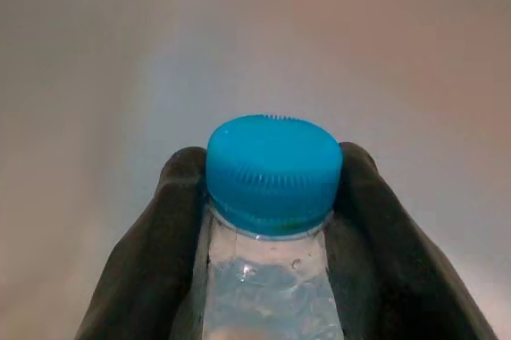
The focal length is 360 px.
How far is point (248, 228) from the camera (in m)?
0.075
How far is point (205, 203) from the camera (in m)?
0.074
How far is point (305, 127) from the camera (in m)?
0.084
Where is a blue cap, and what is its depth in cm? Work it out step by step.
Location: (273, 175)
Opposite edges: (206, 170), (338, 182)
Apparent size = √((338 - 206)² + (182 - 170)²) = 133 px
Physical size ≈ 2.8 cm
Depth = focal length · physical size / apparent size = 360 · 2.8 / 133 = 7.6 cm
